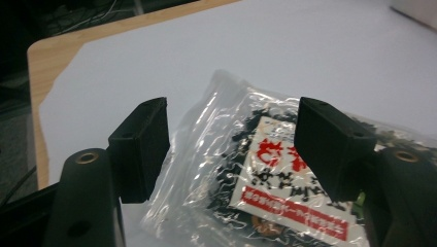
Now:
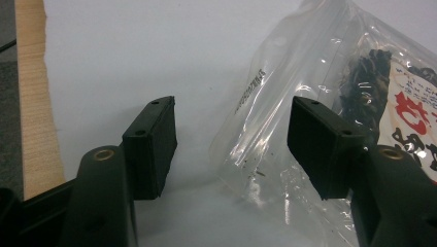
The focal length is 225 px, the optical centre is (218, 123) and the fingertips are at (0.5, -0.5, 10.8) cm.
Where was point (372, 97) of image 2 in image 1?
[240, 149]
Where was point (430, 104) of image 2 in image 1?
[288, 140]
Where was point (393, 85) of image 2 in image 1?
[258, 136]
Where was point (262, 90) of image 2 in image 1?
[171, 166]
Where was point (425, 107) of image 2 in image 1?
[282, 144]
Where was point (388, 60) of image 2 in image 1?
[259, 117]
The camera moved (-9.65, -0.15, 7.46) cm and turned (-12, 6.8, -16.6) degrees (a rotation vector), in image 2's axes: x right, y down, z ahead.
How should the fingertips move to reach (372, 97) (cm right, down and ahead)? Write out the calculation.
In image 1: (240, 149)
Lens distortion: small
Corrected for the turn = (240, 149) rotated by (12, -6.8, 16.6) degrees = (212, 104)
Parallax in x = 212 - 372 = -160 px
Pixels from centre = 212 - 218 = -6 px
Depth = (focal length · move right - pixels from centre · move ahead) / parallax = (225 · (-9.65) - (-6) · 7.46) / (-160) = (-2171.25 - (-44.76)) / (-160) = -2126.49 / (-160) = 13.3 cm
Right of the camera = (x - centre x) · depth / focal length = (372 - 218) · 13.3 / 225 = 9.1 cm
Down from the camera = (y - centre y) · depth / focal length = (97 - 123) · 13.3 / 225 = -1.5 cm
From the fingertips = (right, down, depth) - fingertips = (9.1, -1.5, 13.3) - (0.5, -0.5, 10.8) = (8.6, -1.0, 2.5) cm
If I closed now, would that point be between the fingertips? no
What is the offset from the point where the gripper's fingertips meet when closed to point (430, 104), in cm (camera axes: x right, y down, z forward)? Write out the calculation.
In image 1: (288, 140)
Lens distortion: small
Corrected for the turn = (288, 140) rotated by (12, -6.8, 16.6) degrees = (259, 108)
Parallax in x = 259 - 430 = -171 px
Pixels from centre = 259 - 218 = 41 px
Depth = (focal length · move right - pixels from centre · move ahead) / parallax = (225 · (-9.65) - 41 · 7.46) / (-171) = (-2171.25 - 305.86) / (-171) = -2477.11 / (-171) = 14.5 cm
Right of the camera ≈ 13.8 cm
Down from the camera ≈ -1.3 cm
From the fingertips = (right, down, depth) - fingertips = (13.8, -1.3, 14.5) - (0.5, -0.5, 10.8) = (13.3, -0.8, 3.7) cm
If I closed now, would that point be between the fingertips? no
